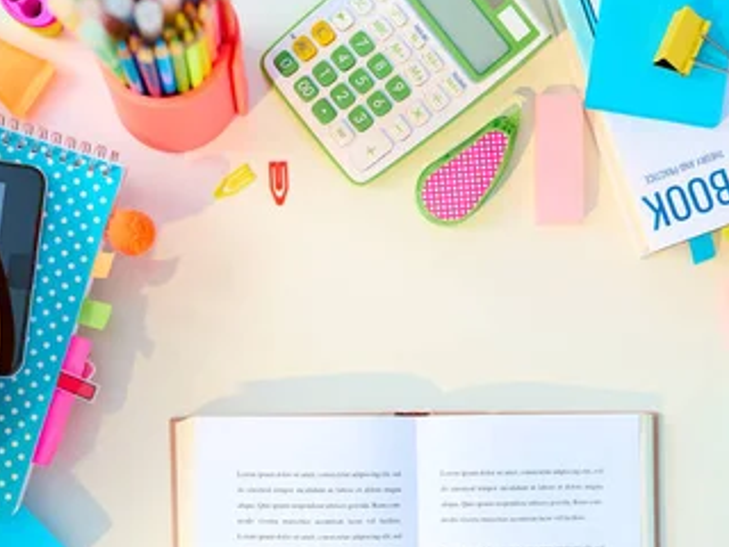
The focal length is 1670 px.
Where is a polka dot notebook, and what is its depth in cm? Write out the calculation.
Position in the image: (51, 288)
Edges: (14, 511), (46, 133)
Apparent size = sqrt((46 - 14)^2 + (511 - 133)^2) = 379 px
True size ≈ 21.8 cm
Distance = focal length * true size / apparent size = 1670 * 21.8 / 379 = 96.1 cm
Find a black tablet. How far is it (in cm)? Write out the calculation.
Position in the image: (10, 245)
Edges: (5, 162), (17, 370)
Apparent size = sqrt((17 - 5)^2 + (370 - 162)^2) = 208 px
True size ≈ 11.9 cm
Distance = focal length * true size / apparent size = 1670 * 11.9 / 208 = 95.5 cm
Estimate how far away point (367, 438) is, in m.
0.978
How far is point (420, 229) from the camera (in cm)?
99.6
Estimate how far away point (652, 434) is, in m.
0.990
